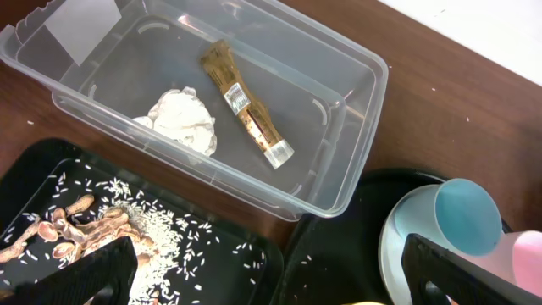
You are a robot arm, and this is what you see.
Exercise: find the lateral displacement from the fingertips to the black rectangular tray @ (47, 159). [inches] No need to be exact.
left 9
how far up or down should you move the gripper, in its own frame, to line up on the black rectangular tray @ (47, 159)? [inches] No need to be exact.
down 2
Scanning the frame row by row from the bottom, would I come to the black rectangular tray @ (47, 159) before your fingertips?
no
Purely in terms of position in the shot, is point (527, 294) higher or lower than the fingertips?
lower
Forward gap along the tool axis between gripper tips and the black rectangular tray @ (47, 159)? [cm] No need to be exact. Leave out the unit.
18
